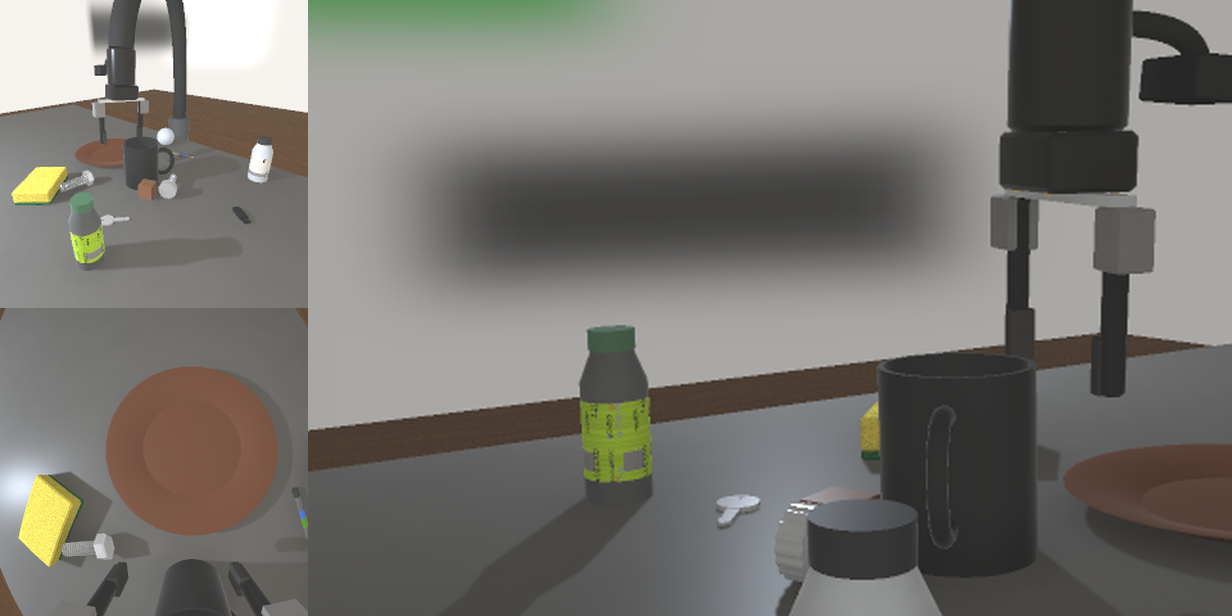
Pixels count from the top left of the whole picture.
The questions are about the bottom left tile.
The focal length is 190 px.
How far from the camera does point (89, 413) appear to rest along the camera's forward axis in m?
0.254

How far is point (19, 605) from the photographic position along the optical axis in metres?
0.267

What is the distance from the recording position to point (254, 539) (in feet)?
0.667

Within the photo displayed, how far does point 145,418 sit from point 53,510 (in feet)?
0.541

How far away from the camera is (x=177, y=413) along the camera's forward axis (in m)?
0.228

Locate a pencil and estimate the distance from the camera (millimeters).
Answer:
(304,520), 184 millimeters

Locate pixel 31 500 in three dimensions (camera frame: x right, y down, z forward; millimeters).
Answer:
(-174, 46, 229)

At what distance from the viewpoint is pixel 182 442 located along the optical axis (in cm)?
22.4

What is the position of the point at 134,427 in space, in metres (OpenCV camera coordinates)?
(-0.024, -0.042, 0.230)

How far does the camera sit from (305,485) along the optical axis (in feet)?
0.642

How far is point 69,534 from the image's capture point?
24.5cm

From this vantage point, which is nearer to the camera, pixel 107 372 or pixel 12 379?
pixel 107 372

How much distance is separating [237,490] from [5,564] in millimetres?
453

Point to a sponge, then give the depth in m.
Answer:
(49, 519), 0.222 m

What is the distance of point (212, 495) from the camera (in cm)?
21.2

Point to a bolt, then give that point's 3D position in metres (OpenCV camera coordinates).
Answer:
(87, 548), at (-0.087, 0.105, 0.215)

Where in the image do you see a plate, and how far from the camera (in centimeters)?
(191, 451), 22.2 centimeters

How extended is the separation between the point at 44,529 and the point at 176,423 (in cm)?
22.3

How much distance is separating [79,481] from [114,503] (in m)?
0.059
